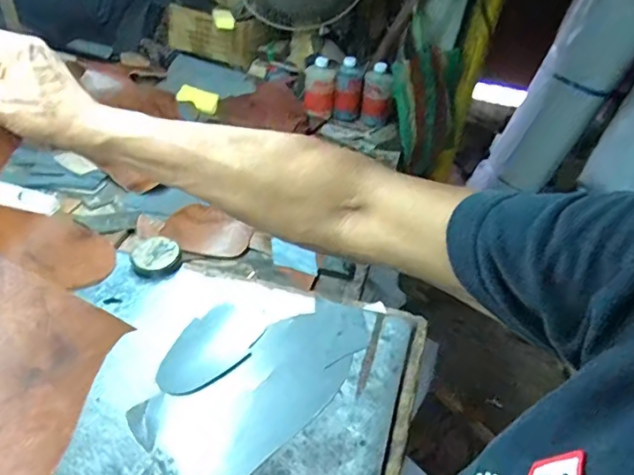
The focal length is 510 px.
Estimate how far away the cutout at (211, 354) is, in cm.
72.5
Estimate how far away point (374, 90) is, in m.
1.279
